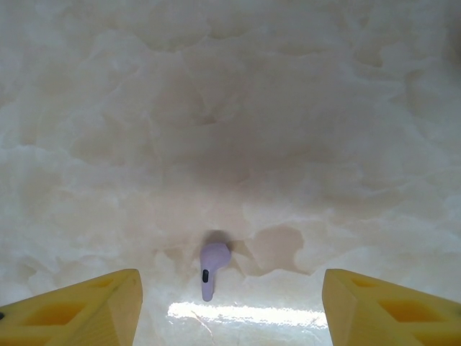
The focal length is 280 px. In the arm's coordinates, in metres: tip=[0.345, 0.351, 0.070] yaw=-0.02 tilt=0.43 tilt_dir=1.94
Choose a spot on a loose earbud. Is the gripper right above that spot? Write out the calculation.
Loose earbud: at (213, 268)
Where the gripper would land: (250, 236)
Gap right in the image ≈ -0.018 m
Gap up in the image ≈ -0.014 m
Image right, in the arm's axes = (cos(yaw), sin(yaw)) = (cos(-0.02), sin(-0.02)) = (1.000, -0.020)
Image up, in the arm's axes = (-sin(yaw), cos(yaw)) = (0.020, 1.000)
Move = gap right · image right + gap up · image up = -0.018 · (1.000, -0.020) + (-0.014) · (0.020, 1.000) = (-0.018, -0.014) m
New position = tip + move = (0.345, 0.351) + (-0.018, -0.014) = (0.327, 0.337) m
Distance to move = √((-0.018)² + (-0.014)²) = 0.023 m
Lined up (within 0.02 m)? 0.023 ≥ 0.02, so no
